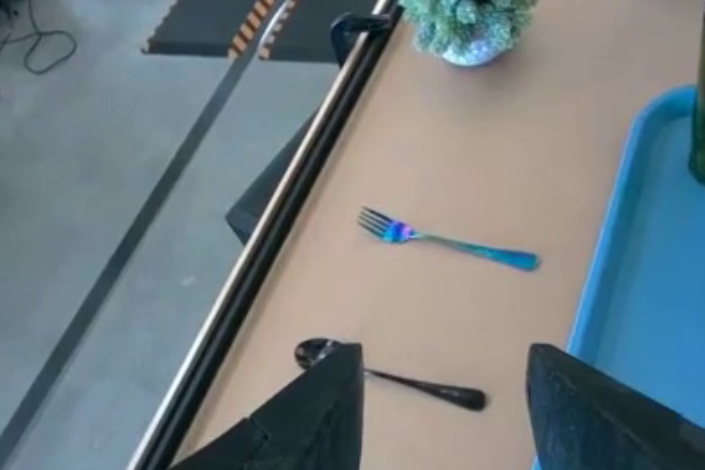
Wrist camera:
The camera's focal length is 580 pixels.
Query: Would moving the gripper 200 mm in its pointing direction leave it still before the tray at [662, 334]? True or false?
Result: True.
Query: Would moving the gripper 200 mm in its pointing direction leave it still before the spoon? True or false?
Result: True.
Query: How far must I translate sideways so my jaws align with the spoon, in mm?
Result: right 49
Query: In the gripper's own frame, where vertically is the spoon compared with the gripper's line of pointing, in mm?
Result: down 211
Query: Relative to the gripper, is the tray at [662, 334] on the left? True or false?
Result: False.
